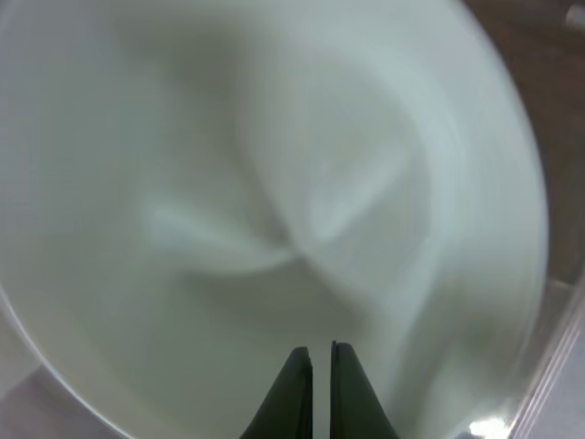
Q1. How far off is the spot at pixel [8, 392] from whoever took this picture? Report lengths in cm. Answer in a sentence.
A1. The spot at pixel [8, 392] has a depth from the camera of 25.0 cm.

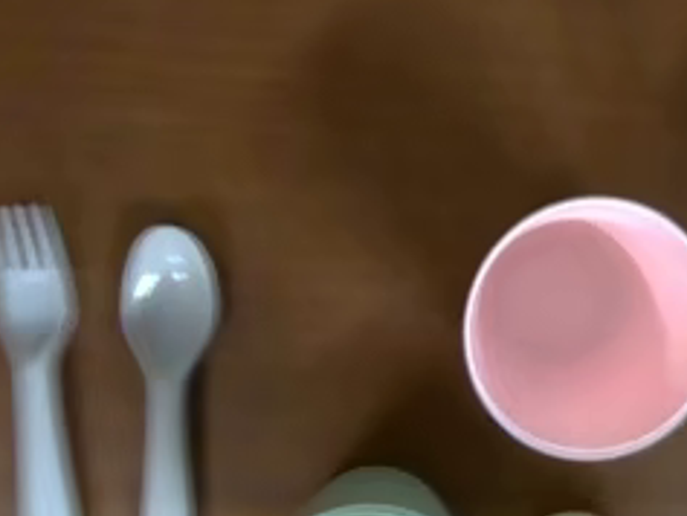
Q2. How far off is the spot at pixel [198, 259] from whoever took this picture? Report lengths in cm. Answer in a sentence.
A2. The spot at pixel [198, 259] has a depth from the camera of 35.8 cm.

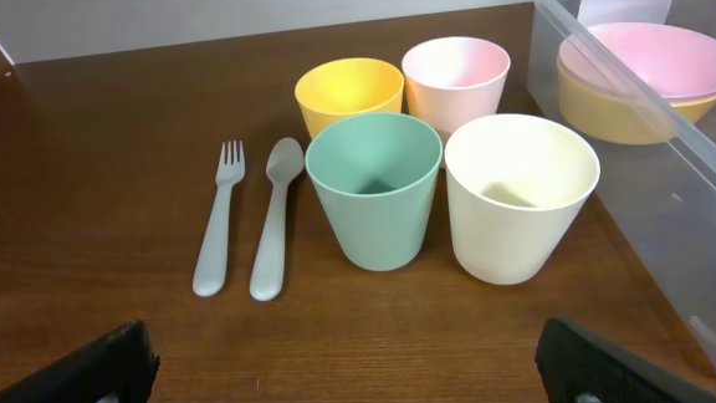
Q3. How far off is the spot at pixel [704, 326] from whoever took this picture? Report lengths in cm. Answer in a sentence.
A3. The spot at pixel [704, 326] has a depth from the camera of 21.2 cm.

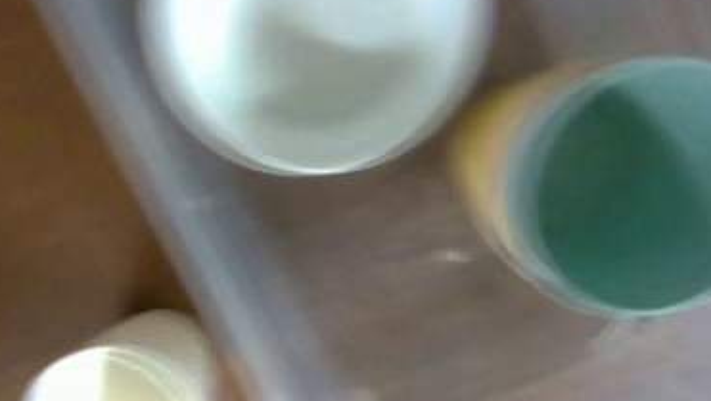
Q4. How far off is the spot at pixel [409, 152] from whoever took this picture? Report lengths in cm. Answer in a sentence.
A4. The spot at pixel [409, 152] has a depth from the camera of 31.9 cm.

